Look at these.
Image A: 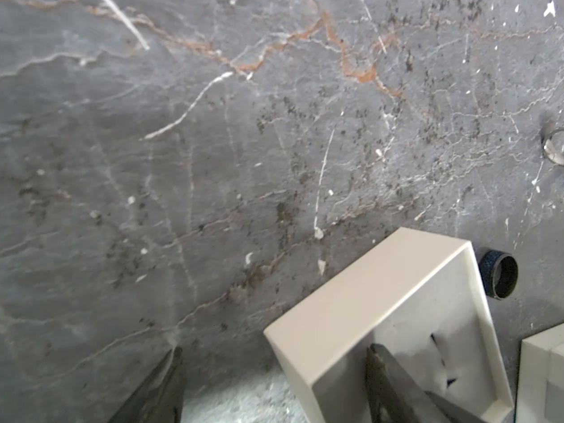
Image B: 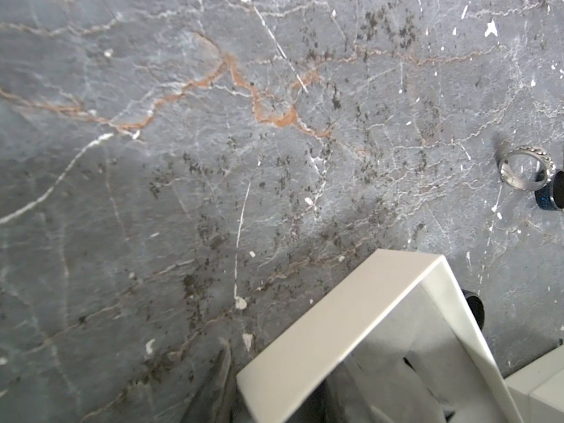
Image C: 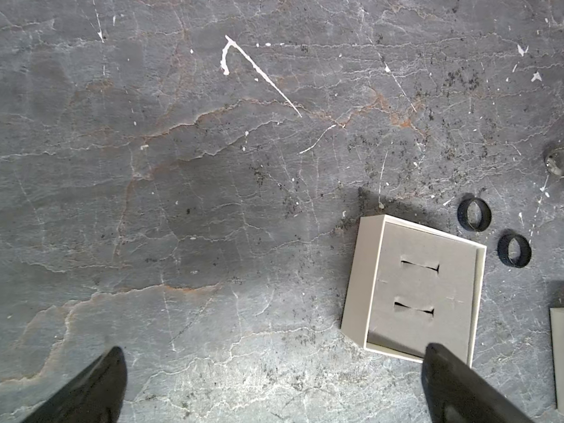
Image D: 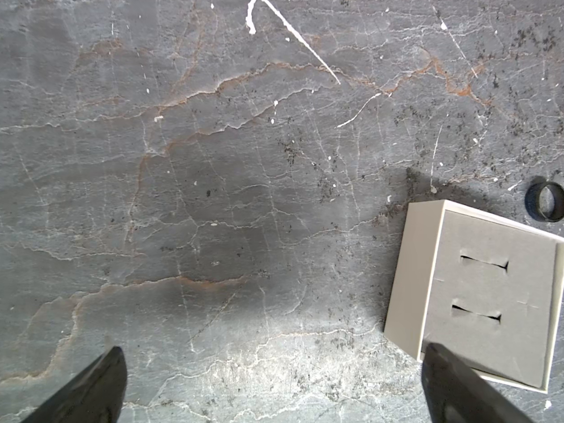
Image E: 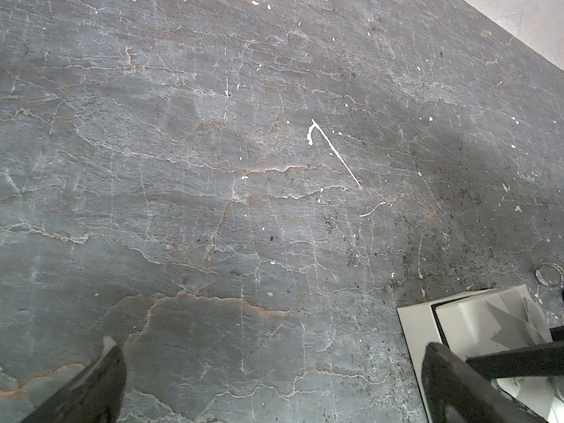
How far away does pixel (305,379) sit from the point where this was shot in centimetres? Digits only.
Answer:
18.4
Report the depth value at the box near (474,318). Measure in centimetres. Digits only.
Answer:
18.4
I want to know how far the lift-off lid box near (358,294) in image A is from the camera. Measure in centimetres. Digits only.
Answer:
10.4
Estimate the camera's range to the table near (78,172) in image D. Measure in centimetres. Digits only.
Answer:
14.8
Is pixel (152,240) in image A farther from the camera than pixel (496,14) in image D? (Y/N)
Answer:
N
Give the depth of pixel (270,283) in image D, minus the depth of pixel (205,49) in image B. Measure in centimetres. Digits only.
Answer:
7.3
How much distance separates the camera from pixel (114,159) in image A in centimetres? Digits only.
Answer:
8.2
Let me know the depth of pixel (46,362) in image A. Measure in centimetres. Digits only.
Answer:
8.1
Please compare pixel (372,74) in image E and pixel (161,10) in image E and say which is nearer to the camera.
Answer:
pixel (161,10) in image E
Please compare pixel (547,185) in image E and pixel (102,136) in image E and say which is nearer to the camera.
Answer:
pixel (102,136) in image E
